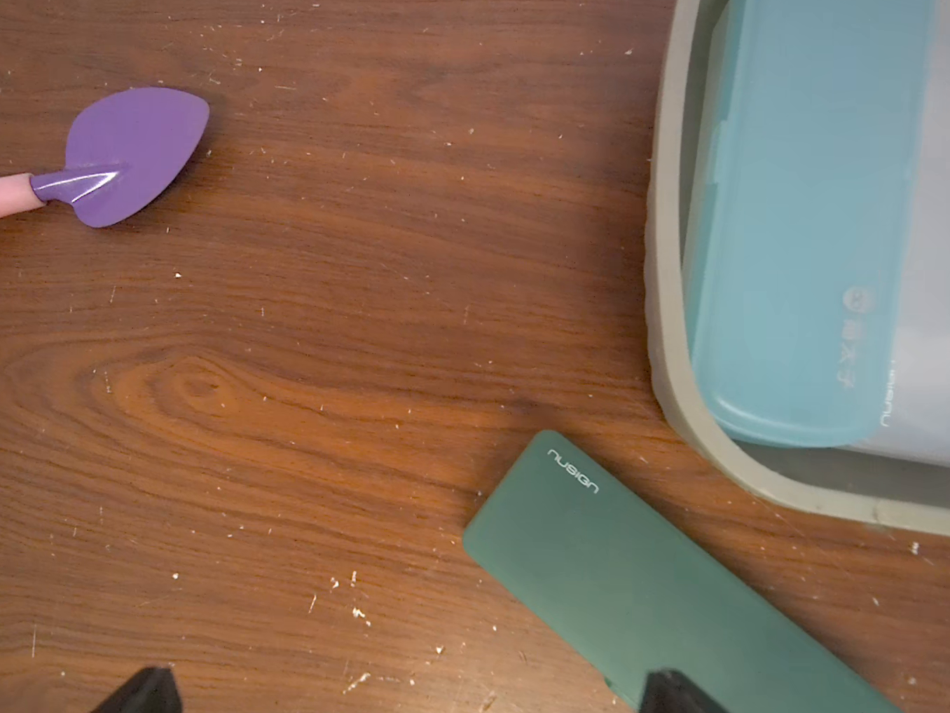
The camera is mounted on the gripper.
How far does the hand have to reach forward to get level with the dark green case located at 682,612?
0.083 meters in the pointing direction.

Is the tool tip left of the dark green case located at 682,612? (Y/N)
Y.

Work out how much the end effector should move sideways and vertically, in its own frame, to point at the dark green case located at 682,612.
You'd move 0.121 meters to the right and 0.083 meters down.

